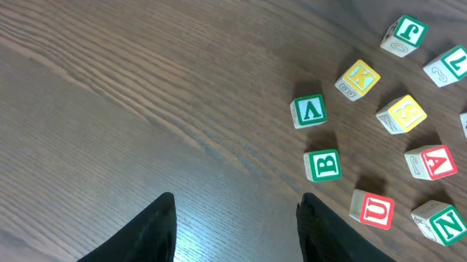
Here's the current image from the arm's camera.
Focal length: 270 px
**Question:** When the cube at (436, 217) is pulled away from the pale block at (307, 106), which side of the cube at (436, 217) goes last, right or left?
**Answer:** left

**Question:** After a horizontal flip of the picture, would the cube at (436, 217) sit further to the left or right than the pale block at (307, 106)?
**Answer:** left

